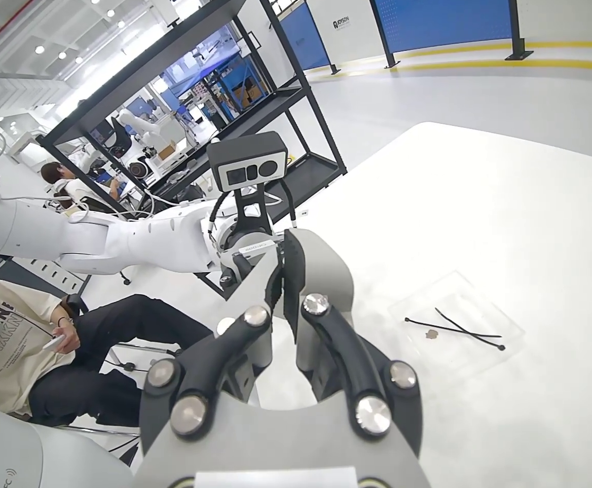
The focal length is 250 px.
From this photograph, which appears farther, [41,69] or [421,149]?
[41,69]

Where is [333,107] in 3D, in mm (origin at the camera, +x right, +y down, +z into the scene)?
(403, -1519, 2784)

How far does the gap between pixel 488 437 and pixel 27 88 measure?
604.8 cm

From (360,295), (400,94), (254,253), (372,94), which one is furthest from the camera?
(372,94)

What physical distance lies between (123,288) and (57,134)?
2079 millimetres

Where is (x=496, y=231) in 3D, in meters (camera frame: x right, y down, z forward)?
(0.278, -0.013, 0.341)

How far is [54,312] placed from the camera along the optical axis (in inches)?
33.42

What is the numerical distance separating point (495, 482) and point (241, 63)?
491.1 cm

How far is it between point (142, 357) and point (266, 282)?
5.833 feet

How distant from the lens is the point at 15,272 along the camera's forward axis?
75.79 inches

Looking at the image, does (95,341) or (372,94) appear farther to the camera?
(372,94)

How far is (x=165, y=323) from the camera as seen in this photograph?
3.282 ft

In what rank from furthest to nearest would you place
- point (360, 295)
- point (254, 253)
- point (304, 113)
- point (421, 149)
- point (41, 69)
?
1. point (41, 69)
2. point (304, 113)
3. point (421, 149)
4. point (360, 295)
5. point (254, 253)

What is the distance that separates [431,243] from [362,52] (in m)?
3.74

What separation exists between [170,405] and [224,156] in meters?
0.18

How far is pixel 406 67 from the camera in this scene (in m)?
2.61

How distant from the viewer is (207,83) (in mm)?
3790

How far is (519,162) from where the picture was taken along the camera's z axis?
39.6 cm

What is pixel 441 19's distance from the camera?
2.05 m

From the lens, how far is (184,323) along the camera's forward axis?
1.07 m

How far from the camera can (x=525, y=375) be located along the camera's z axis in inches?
9.12

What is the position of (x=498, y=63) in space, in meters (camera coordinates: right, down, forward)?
(1.589, -1.410, 1.804)

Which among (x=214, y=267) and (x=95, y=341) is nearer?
(x=214, y=267)
